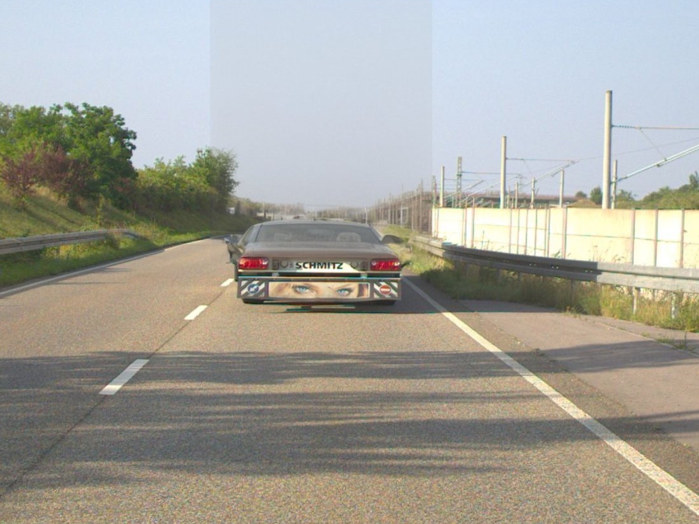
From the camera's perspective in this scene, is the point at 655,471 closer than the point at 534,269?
Yes

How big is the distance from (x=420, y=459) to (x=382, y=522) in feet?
8.26

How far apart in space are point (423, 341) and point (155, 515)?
13034 mm

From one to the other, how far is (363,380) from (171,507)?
741 cm

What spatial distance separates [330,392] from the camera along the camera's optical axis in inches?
670

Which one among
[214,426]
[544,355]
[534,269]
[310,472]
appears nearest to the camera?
[310,472]

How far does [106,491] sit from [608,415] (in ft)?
16.9

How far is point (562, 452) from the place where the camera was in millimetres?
13324

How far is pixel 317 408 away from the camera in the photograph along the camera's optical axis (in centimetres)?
1583

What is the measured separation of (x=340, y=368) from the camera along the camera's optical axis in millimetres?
19281

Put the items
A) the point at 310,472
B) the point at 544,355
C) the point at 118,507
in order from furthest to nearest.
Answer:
1. the point at 544,355
2. the point at 310,472
3. the point at 118,507

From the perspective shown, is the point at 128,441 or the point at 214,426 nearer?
the point at 128,441

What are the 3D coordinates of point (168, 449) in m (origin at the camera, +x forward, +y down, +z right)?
(13.20, 1.13, -1.10)

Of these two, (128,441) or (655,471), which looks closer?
(655,471)

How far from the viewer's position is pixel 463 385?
17.9m

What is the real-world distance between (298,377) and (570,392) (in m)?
2.51

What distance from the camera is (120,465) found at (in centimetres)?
1232

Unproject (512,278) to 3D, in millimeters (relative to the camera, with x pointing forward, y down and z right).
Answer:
(36966, 276, 2756)

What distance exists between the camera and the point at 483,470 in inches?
483

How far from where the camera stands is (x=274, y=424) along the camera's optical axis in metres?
14.7

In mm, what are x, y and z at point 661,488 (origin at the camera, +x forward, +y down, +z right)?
(11599, 1191, 1648)

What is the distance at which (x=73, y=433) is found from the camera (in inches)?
548

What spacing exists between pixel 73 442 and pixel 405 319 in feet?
46.6
